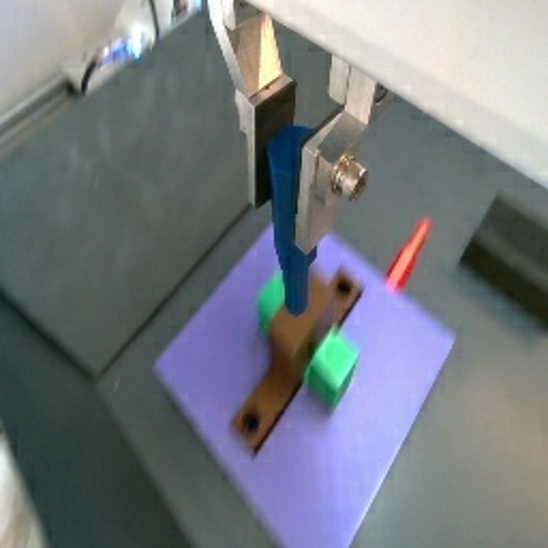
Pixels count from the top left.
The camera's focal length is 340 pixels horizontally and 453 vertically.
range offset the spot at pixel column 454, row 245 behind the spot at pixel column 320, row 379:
15.9 centimetres.
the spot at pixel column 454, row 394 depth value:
38.2 centimetres.
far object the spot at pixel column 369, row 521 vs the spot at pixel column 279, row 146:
The spot at pixel column 369, row 521.
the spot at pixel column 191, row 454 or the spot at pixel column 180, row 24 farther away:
The spot at pixel column 180, row 24.
